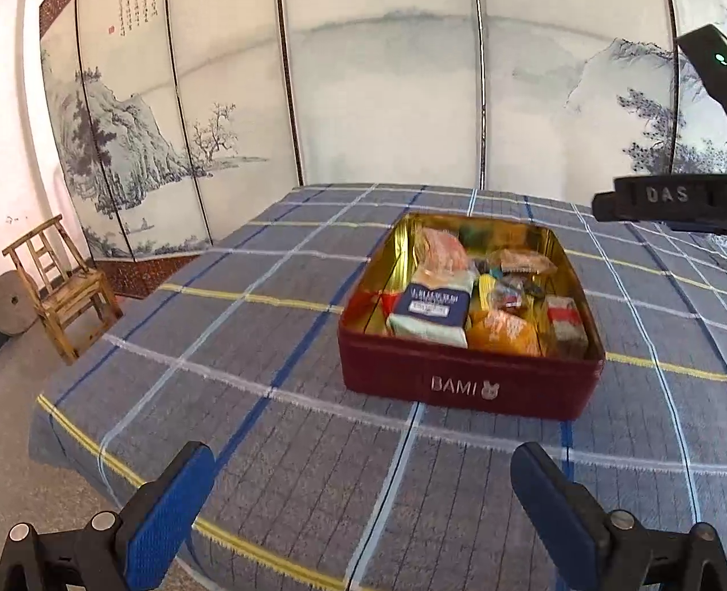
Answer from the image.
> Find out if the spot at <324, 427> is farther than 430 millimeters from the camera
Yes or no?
no
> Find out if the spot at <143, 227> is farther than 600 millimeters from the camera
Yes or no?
yes
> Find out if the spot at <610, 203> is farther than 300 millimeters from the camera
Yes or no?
no
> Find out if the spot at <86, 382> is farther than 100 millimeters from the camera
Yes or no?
yes
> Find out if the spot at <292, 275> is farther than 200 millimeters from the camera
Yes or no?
yes
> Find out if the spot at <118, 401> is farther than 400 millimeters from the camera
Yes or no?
no
